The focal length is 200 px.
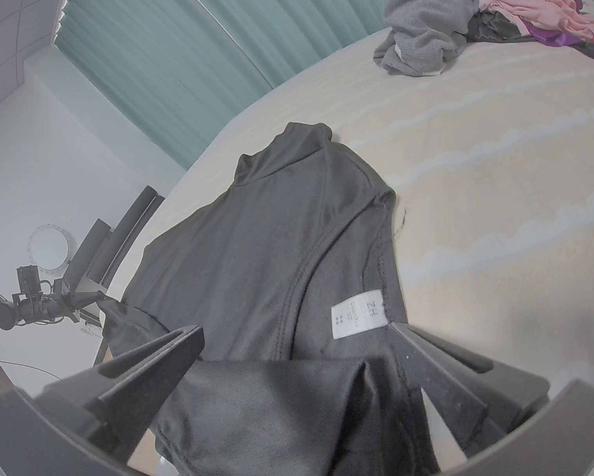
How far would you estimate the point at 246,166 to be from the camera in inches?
13.04

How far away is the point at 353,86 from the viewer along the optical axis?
1.059 feet

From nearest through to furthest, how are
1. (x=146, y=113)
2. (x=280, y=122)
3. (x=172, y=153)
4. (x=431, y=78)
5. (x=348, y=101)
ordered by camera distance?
(x=431, y=78)
(x=348, y=101)
(x=280, y=122)
(x=146, y=113)
(x=172, y=153)

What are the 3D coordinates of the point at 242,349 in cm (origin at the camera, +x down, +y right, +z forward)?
(7.9, -3.8, 13.1)

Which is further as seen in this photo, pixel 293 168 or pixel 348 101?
pixel 348 101

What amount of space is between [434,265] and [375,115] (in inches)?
8.05

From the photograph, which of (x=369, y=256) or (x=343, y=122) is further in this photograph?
(x=343, y=122)

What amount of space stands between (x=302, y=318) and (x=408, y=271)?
0.069 meters

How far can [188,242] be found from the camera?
1.012 feet

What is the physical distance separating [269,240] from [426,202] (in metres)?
0.132

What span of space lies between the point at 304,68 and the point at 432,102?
4.871ft

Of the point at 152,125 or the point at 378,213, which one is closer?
the point at 378,213

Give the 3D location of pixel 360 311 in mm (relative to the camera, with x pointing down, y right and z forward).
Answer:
(40, 34, 103)

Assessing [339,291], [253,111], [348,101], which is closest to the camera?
[339,291]

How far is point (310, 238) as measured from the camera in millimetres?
156

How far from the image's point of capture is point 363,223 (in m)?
0.136

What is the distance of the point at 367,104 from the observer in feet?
0.804

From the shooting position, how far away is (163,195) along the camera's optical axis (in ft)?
6.938

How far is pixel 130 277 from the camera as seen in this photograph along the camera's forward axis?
0.475 meters

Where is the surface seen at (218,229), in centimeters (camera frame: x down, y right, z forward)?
(-1.1, -10.7, 26.5)

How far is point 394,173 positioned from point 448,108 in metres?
0.105

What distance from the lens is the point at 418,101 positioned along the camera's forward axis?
184mm

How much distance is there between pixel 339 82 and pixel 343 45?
112.8 centimetres
